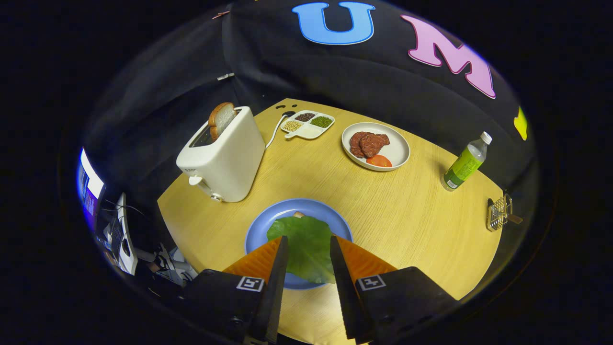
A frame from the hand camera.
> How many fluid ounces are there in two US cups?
There are 16 US fluid ounces in two US cups.
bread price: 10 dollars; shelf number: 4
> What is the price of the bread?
10 dollars
> The round wooden table at <407, 216> and the tomato slice at <379, 161>: how much farther off is the second one in mm?
86 mm
> Camera distance of the blue plate at <258, 230> in mm?
282 mm
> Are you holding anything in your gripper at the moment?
No, my gripper's jaws are open with nothing held between them.
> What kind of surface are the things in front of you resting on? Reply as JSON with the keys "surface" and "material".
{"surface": "table", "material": "light wood"}
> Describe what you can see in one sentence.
A light wooden table holds a white toaster with bread in it, a divided dish, a plate of food, a bottle with a green label and a blue plate with a green leaf on it, with dark fabric and large colourful letters behind.
